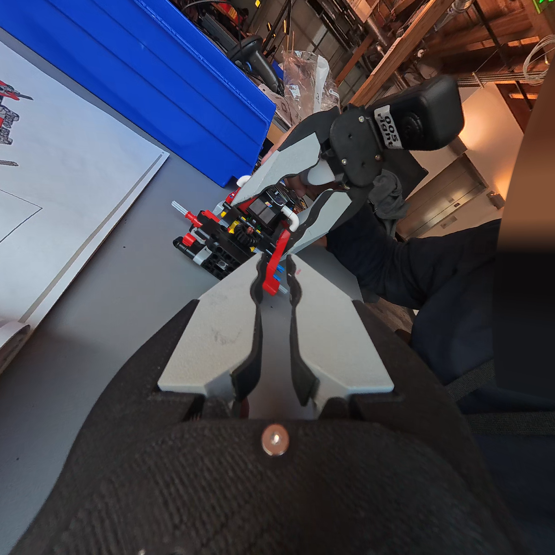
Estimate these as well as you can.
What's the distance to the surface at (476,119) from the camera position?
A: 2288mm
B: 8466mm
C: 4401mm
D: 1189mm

C

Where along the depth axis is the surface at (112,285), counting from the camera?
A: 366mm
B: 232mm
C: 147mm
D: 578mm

C

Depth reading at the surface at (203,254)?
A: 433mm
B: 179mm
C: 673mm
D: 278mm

B

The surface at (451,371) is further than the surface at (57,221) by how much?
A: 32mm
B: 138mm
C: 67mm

B

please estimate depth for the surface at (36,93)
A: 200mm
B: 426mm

A

